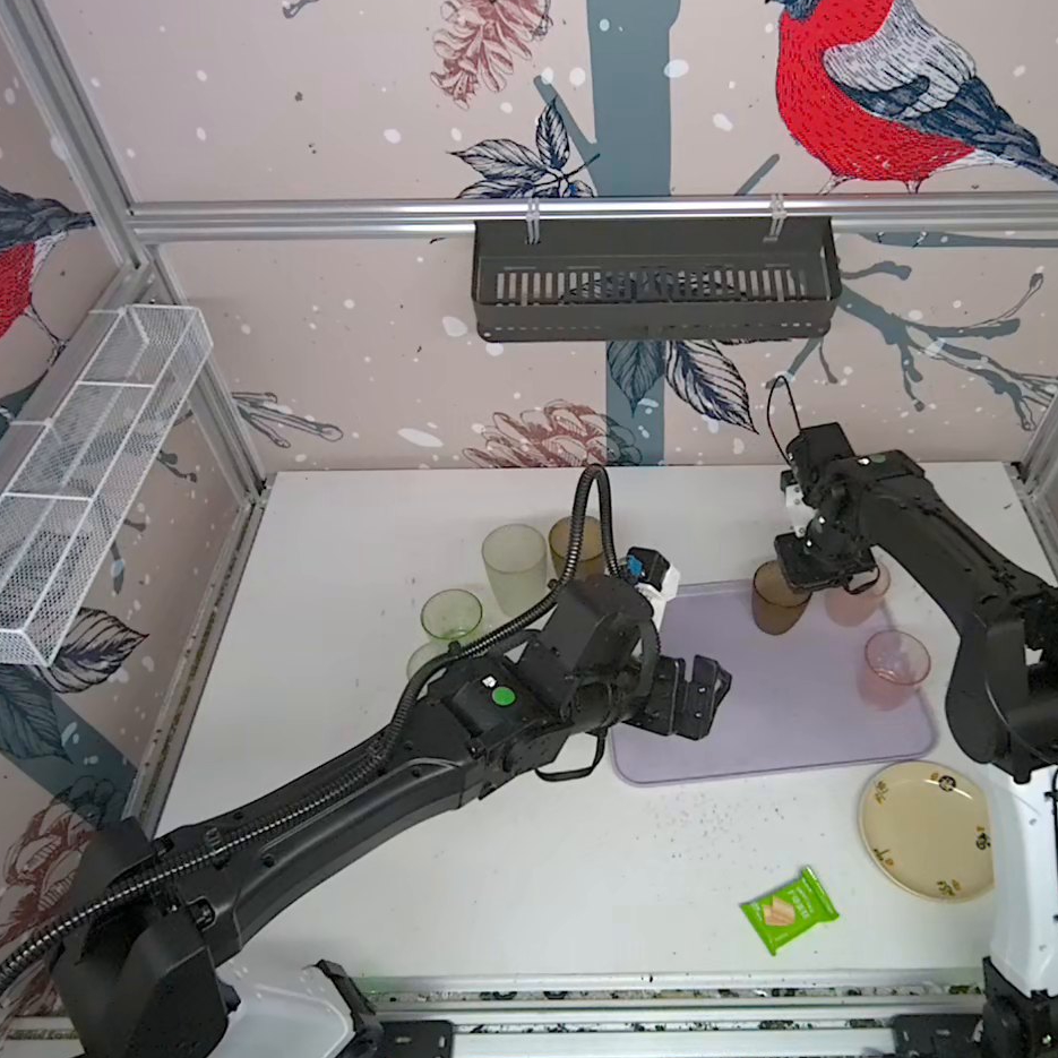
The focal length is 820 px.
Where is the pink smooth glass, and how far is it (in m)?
(885, 681), 0.922 m
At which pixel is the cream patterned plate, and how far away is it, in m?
(925, 826), 0.873 m
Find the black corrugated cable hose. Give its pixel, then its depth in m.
(552, 595), 0.586 m
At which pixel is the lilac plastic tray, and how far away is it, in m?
(796, 698), 0.985 m
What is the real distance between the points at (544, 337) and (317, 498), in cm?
50.0
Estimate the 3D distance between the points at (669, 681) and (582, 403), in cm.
61.7
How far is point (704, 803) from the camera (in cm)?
90.6
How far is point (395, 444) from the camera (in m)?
1.227
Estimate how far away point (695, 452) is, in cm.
124.4
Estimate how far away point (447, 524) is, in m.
1.250
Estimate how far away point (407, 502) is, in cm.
121.1
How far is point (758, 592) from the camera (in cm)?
99.4
